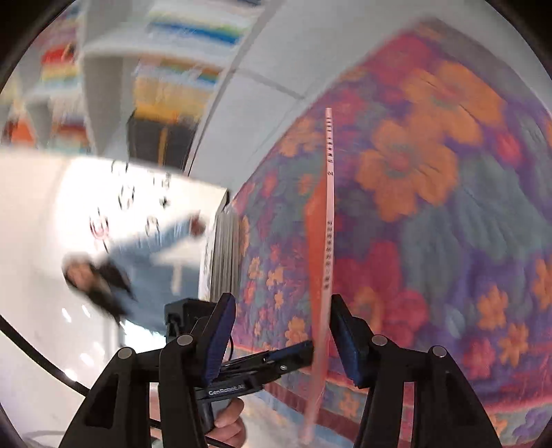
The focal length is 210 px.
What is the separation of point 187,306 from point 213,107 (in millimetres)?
489

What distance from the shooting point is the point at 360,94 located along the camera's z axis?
0.247 meters

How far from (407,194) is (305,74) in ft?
1.233

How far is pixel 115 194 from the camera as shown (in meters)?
1.401

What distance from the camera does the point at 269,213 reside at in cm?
42.6

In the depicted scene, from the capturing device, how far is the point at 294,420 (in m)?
0.226

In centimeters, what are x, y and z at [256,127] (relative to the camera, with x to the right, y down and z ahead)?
(-5.6, -30.9, 52.5)

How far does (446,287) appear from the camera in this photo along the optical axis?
129 mm

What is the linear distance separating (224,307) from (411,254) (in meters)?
0.162

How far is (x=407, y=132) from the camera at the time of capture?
178 millimetres

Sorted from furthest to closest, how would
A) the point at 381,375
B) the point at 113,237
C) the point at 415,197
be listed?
1. the point at 113,237
2. the point at 415,197
3. the point at 381,375

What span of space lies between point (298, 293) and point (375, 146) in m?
0.222

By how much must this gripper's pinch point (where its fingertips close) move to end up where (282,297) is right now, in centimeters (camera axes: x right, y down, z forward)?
(0.8, 5.3, 19.8)

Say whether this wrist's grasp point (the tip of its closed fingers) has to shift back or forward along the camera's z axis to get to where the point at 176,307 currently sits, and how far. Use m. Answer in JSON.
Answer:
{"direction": "forward", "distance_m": 0.072}

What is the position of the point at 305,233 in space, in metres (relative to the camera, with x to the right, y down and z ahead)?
(0.042, -0.011, 0.310)

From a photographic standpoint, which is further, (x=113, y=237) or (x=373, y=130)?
(x=113, y=237)

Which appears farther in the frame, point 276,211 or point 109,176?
point 109,176

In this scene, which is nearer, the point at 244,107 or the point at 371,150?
the point at 371,150

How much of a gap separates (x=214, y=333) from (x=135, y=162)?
817mm

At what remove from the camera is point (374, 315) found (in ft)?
0.605

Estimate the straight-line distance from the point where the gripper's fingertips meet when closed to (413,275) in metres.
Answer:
0.123

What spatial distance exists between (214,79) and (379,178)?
0.484m

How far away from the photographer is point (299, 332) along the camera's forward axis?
0.894 ft

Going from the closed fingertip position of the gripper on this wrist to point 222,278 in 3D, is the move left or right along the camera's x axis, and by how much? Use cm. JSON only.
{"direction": "left", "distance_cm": 12.6}

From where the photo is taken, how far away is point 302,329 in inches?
10.67

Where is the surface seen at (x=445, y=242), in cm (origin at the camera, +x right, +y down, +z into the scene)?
(14.1, 0.2, 13.7)

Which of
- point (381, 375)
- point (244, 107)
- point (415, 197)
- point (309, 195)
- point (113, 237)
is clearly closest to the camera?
point (381, 375)
